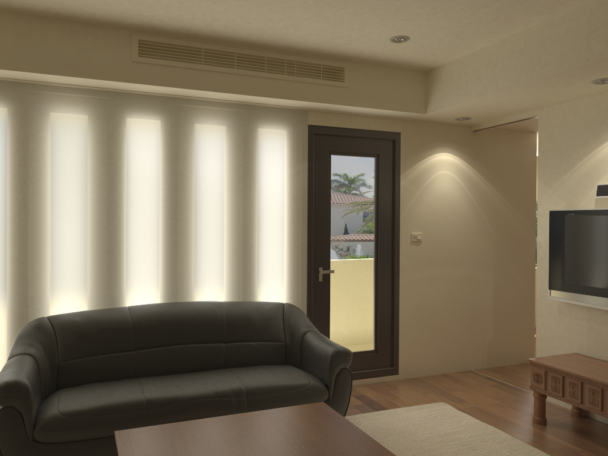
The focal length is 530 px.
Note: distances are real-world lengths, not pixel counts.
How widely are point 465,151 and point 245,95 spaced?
2523 millimetres

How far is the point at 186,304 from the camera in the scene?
13.6 ft

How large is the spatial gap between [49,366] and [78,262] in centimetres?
83

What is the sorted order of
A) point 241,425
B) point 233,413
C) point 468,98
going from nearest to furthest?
point 241,425 < point 233,413 < point 468,98

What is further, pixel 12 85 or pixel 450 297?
pixel 450 297

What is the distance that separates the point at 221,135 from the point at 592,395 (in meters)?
3.45

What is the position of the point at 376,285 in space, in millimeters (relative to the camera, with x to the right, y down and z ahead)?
(718, 566, 5197)

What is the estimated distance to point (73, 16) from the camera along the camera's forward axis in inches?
146

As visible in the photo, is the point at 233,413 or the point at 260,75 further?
the point at 260,75

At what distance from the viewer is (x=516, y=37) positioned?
396 cm

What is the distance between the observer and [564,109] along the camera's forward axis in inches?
177

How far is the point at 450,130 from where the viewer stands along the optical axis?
216 inches

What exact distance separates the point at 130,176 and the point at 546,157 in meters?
3.57

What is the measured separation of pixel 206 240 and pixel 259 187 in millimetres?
652

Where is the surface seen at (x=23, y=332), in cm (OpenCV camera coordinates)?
(-197, 74, 369)

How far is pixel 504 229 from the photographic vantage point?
5.78 meters

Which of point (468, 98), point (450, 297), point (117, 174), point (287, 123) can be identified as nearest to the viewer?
point (117, 174)

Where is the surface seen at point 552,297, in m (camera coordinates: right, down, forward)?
(2.11, 0.59, 4.48)

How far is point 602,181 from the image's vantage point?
4166mm

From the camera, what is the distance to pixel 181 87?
13.4 ft

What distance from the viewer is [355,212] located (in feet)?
16.8

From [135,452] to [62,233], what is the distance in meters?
2.14

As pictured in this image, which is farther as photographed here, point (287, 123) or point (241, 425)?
point (287, 123)
